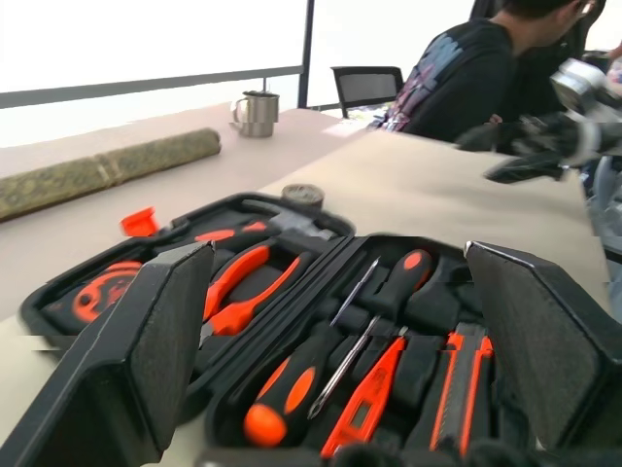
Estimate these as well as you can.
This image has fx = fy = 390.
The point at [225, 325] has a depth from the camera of 23.7cm.
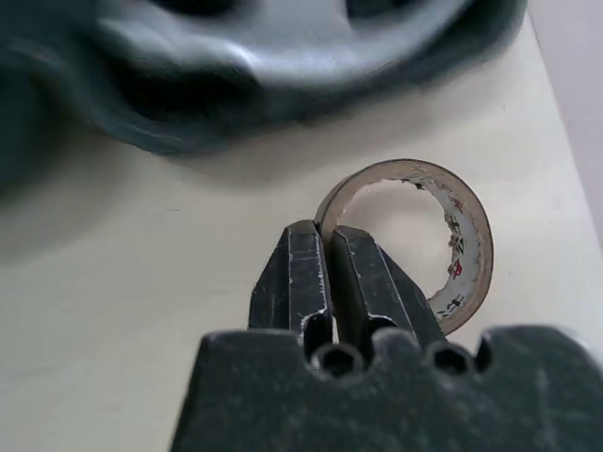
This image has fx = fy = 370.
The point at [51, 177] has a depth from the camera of 10.5cm.
